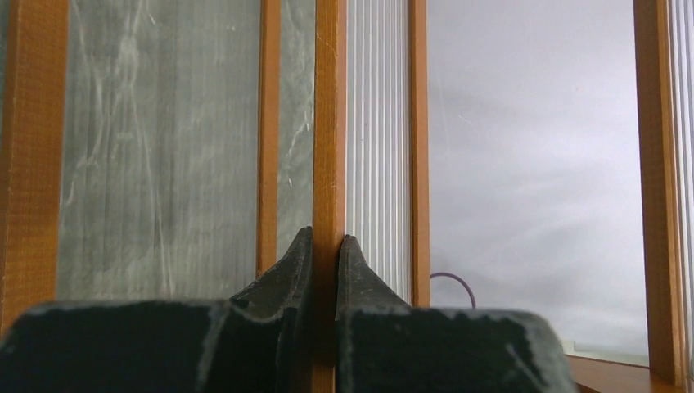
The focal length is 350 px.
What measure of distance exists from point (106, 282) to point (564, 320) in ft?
2.52

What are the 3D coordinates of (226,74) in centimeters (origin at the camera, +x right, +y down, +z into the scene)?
(-10.1, -10.5, 29.8)

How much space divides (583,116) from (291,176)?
16.23 inches

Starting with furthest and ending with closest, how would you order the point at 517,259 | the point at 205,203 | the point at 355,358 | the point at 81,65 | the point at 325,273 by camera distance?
the point at 517,259 > the point at 205,203 > the point at 81,65 > the point at 325,273 > the point at 355,358

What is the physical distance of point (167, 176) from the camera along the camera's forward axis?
9.70 inches

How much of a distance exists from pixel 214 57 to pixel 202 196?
114 millimetres

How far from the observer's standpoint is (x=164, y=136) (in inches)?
9.66

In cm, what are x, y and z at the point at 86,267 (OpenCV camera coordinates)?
(-14.8, 3.9, 20.0)

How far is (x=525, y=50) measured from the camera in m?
0.47

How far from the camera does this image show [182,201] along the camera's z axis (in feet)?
0.84

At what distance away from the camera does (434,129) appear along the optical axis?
1.880ft

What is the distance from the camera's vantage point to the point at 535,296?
0.68 m

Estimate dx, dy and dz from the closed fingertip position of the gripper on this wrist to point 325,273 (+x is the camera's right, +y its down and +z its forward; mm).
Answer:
(0, 3, -51)

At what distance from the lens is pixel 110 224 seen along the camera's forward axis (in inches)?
8.35

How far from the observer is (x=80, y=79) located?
7.83 inches

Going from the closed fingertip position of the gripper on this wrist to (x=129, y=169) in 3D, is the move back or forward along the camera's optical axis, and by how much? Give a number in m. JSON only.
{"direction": "forward", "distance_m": 0.074}

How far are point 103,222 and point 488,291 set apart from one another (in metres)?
0.68

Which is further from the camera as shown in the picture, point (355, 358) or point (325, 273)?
point (325, 273)

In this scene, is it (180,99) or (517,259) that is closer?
(180,99)

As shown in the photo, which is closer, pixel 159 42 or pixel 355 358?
pixel 355 358

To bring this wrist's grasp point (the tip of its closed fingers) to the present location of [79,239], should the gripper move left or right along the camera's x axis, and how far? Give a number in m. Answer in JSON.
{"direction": "left", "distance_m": 0.144}

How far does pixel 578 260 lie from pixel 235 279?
1.910ft

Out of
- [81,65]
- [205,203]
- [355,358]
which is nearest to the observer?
[355,358]

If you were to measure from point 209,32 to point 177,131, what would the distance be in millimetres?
90

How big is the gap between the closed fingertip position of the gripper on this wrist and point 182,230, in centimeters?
15.6

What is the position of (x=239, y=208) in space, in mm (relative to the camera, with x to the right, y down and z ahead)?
(-93, 8, 307)

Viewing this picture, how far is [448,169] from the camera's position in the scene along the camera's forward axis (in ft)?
1.97
